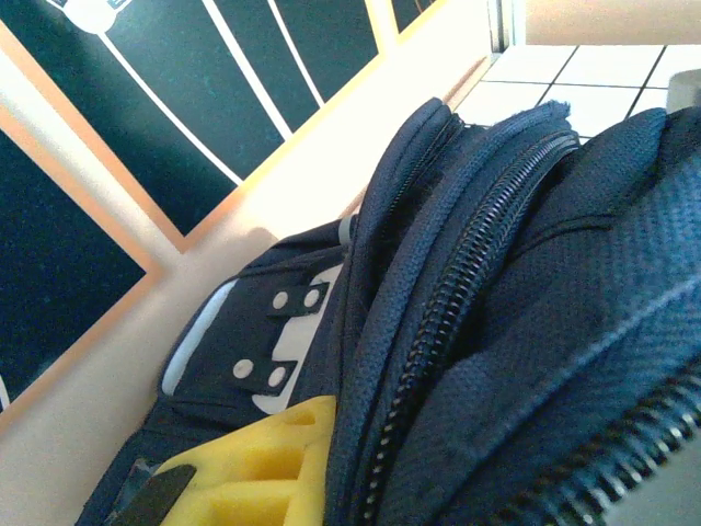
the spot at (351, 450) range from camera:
0.07 m
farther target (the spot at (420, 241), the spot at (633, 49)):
The spot at (633, 49)
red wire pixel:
Red wire not found
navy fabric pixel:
(548, 329)
